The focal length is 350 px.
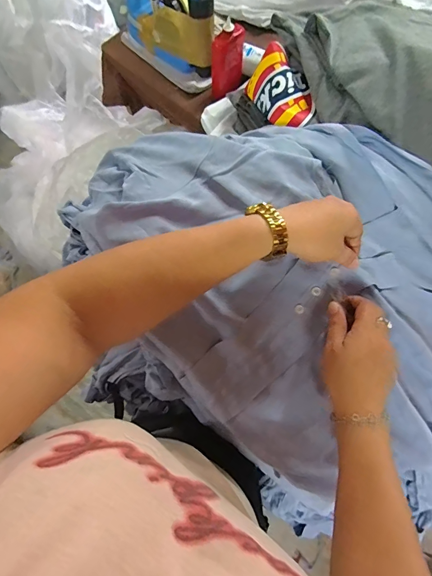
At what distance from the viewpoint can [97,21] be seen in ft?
4.59

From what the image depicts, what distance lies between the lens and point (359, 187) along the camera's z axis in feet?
1.38

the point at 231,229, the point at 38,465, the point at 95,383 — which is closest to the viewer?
the point at 38,465

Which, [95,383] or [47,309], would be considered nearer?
[47,309]

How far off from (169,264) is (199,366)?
0.525 ft

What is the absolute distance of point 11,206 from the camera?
118.6 cm

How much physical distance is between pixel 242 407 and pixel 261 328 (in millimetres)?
95

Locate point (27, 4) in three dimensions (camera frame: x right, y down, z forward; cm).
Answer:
(-65.4, -98.4, 120.4)

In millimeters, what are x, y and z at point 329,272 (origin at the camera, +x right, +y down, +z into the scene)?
(130, -18, 401)

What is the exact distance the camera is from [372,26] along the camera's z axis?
0.48 metres

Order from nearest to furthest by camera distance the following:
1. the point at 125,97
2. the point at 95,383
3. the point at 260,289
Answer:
the point at 260,289 < the point at 95,383 < the point at 125,97

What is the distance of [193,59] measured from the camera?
23.23 inches

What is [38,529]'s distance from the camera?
165 mm

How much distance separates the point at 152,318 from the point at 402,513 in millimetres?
261

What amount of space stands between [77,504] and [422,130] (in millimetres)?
486

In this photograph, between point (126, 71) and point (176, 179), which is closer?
point (176, 179)

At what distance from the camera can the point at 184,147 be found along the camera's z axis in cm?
42.6

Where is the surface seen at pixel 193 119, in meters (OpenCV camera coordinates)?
(-0.038, -0.288, 0.595)

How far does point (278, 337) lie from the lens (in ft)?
1.33

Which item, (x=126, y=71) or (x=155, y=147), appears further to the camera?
(x=126, y=71)

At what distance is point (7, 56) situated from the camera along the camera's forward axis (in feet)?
4.23

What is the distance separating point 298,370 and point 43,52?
1.52 metres

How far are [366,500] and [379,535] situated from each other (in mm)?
24
